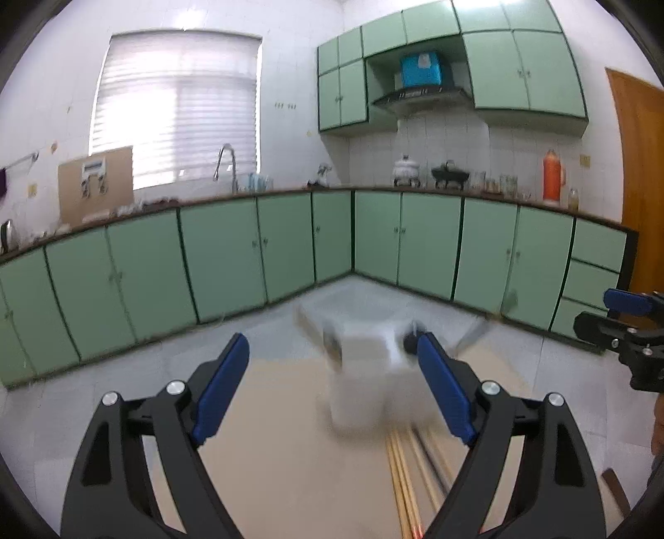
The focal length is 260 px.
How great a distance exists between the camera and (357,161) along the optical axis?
264.3 centimetres

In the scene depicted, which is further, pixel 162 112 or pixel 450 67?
pixel 450 67

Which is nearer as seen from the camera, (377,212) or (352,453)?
(352,453)

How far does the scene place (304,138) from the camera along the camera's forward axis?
225.2 cm

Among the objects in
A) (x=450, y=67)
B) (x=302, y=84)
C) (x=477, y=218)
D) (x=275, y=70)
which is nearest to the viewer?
(x=477, y=218)

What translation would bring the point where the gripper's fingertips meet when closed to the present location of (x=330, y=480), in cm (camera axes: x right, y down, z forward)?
(-0.4, 20.1, 8.7)

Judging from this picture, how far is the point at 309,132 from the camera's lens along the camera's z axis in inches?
89.64

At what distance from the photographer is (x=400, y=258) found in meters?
1.899

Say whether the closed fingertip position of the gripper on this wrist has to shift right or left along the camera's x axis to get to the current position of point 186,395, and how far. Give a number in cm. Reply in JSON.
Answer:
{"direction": "left", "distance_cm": 5.2}

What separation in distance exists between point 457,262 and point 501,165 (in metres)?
0.919

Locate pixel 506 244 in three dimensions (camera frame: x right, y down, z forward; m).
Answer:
(1.031, -0.162, 1.263)

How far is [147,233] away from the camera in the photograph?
3.577 ft

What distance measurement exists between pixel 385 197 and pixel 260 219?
3.094ft

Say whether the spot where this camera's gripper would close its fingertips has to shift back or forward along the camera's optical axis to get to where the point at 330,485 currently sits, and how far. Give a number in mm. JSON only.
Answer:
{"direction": "forward", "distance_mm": 80}

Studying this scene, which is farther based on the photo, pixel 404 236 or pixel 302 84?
pixel 302 84

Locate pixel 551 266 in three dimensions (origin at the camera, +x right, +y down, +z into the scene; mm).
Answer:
(1246, -30, 1067)

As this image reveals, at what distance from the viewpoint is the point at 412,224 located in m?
1.745

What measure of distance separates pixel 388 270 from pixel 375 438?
1.799 meters

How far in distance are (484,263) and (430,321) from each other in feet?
1.654

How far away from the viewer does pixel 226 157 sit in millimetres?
1780

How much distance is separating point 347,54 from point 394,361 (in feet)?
8.633

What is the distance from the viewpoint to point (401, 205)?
1.770 m

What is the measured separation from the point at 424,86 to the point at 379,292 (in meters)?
1.625

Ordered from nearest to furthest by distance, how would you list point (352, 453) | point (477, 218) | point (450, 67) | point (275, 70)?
point (352, 453) < point (477, 218) < point (450, 67) < point (275, 70)

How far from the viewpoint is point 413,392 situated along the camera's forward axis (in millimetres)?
267

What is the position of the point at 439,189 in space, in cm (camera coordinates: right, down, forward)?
(69.5, -54.4, 152.3)

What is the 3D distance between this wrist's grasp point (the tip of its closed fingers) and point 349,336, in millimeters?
185
